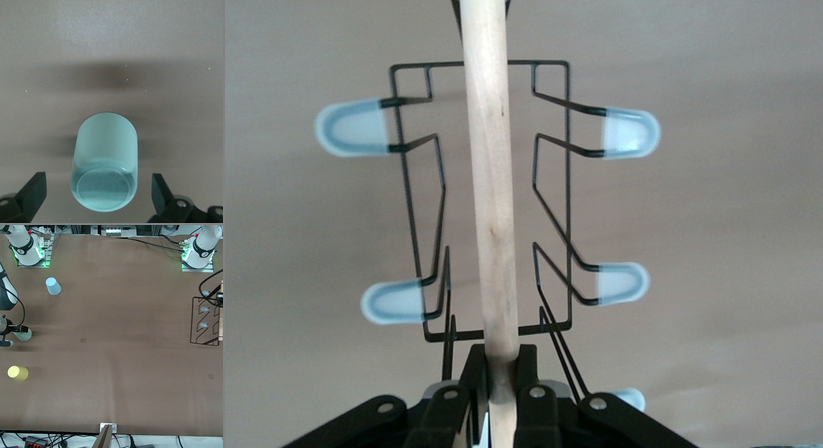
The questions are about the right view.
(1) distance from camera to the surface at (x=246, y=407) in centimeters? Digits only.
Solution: 58.4
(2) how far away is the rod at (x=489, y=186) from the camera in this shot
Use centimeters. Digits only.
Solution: 12.0
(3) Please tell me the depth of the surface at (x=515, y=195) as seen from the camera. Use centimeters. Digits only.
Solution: 47.0
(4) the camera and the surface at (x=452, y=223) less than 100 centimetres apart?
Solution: Yes.
